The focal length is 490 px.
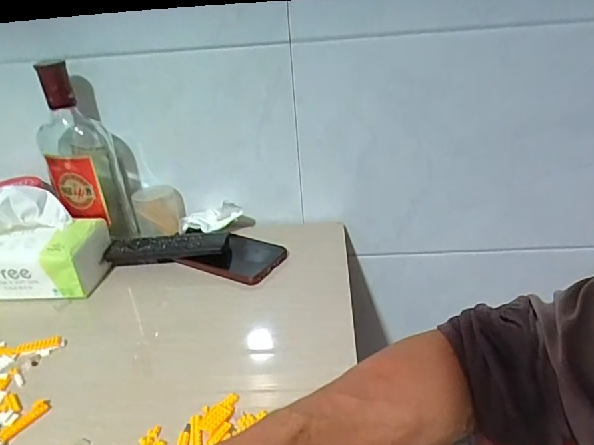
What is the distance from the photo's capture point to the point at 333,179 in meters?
0.66

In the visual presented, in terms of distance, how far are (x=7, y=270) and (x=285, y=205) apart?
350mm

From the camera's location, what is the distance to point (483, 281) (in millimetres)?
725

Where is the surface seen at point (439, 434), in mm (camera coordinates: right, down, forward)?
(101, 151, 351)

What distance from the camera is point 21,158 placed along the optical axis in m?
0.69

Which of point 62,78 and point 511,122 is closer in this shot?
point 62,78

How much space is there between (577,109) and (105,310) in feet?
2.12

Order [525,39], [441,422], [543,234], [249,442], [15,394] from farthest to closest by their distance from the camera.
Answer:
[543,234]
[525,39]
[15,394]
[441,422]
[249,442]

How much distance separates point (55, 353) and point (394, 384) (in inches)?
13.30

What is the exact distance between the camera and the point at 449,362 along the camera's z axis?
37.3 centimetres

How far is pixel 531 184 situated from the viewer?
26.73 inches

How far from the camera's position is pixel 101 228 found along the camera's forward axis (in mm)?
608

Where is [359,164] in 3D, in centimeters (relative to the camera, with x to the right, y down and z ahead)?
(8.3, -7.7, 65.4)

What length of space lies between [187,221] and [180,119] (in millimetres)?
134

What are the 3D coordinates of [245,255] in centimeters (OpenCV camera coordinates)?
(-6.6, 4.2, 63.1)

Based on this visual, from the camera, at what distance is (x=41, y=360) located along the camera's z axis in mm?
478

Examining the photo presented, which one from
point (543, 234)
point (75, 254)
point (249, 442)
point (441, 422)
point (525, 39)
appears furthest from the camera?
point (543, 234)

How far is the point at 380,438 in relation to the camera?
33.1 cm

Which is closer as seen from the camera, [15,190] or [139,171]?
[15,190]

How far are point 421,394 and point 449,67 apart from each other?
1.320 ft

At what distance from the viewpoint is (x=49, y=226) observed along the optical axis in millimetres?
583

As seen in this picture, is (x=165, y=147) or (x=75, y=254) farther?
(x=165, y=147)

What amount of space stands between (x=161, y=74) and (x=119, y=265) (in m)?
0.24
